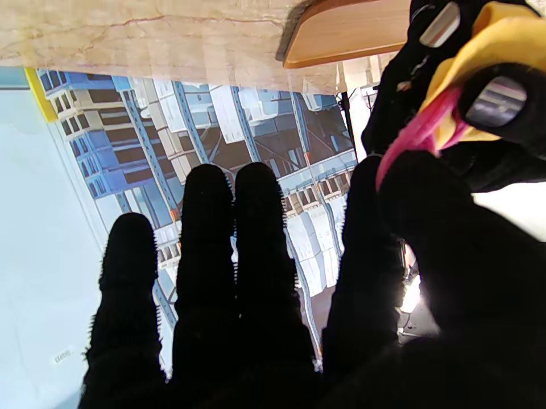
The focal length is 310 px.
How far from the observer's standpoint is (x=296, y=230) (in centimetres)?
76.7

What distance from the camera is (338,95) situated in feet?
3.455

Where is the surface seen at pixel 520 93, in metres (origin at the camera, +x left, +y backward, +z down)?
(-0.073, -0.093, -0.033)

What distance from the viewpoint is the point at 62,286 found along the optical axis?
1.190ft

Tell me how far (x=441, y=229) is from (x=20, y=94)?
18.20 inches

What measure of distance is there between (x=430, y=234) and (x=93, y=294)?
1.401ft

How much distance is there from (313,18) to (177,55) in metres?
0.184

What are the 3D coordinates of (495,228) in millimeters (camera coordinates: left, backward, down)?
(-43, -61, 5)

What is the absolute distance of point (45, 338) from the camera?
342mm

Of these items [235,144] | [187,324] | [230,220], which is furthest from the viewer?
[235,144]

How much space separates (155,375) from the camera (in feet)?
0.284

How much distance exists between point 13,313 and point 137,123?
0.957 ft

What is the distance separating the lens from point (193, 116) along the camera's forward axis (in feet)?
1.840

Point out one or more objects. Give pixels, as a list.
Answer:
- pink rod (415, 137)

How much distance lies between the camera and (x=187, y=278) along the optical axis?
103 millimetres

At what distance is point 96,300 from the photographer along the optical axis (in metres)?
0.390

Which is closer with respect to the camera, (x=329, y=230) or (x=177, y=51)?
(x=177, y=51)
